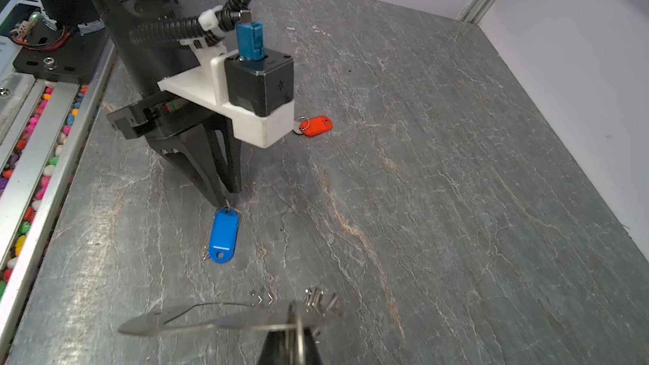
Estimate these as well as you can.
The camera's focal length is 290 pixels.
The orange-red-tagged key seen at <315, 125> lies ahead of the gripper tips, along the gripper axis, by 0.291 m.
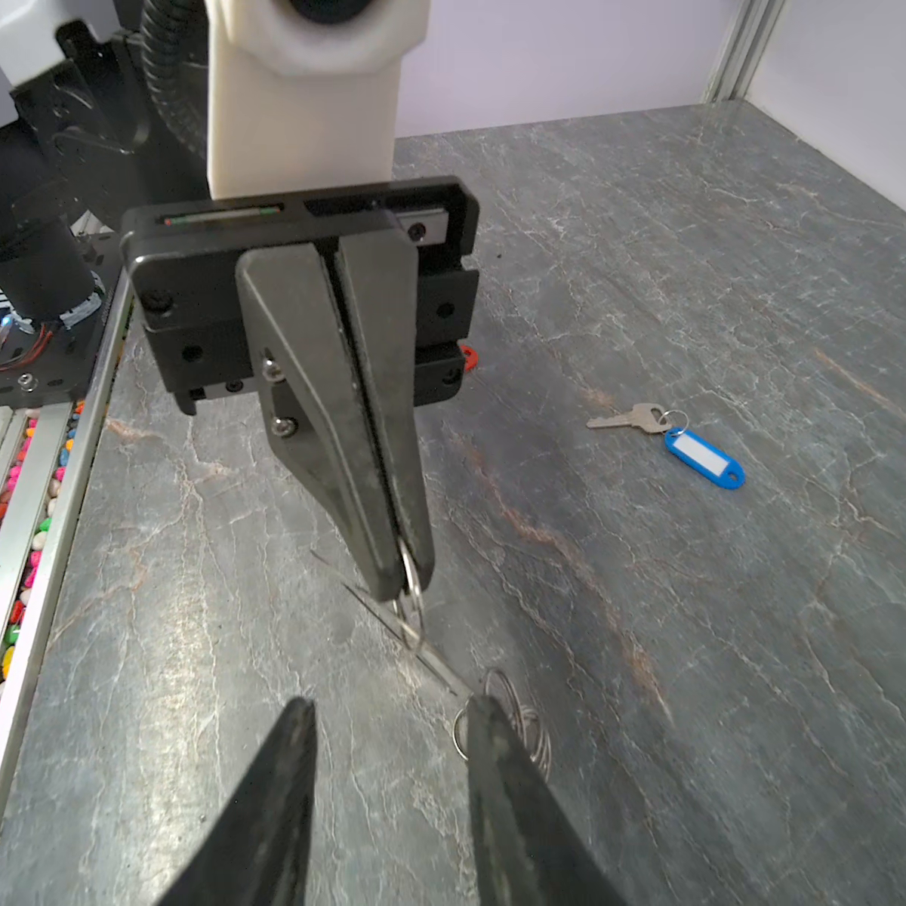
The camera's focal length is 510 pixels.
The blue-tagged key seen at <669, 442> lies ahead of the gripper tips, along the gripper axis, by 0.220 m.
